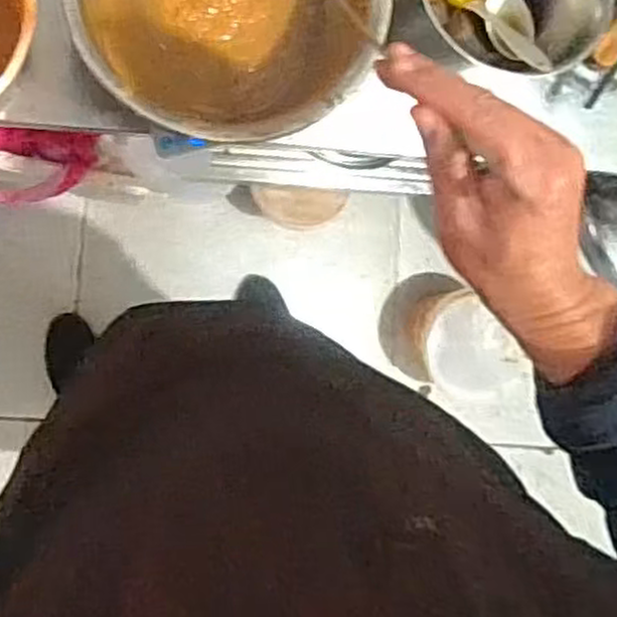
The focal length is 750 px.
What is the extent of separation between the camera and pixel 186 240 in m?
1.383

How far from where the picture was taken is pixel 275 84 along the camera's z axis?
594 mm

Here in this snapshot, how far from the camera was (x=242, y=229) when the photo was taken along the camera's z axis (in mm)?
1389

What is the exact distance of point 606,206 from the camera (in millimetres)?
1104

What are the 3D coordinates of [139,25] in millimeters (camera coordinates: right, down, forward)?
(-136, -228, 562)

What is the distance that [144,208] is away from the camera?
4.409ft

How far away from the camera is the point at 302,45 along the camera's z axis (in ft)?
1.925

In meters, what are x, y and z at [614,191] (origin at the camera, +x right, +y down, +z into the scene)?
(0.403, -0.170, 1.100)

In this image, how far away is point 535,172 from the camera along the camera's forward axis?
14.52 inches

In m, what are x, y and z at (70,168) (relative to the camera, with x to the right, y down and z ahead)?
(-0.311, -0.182, 0.927)

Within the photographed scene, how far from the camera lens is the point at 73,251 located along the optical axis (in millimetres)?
1332

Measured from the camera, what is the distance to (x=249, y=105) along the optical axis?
59.7 centimetres
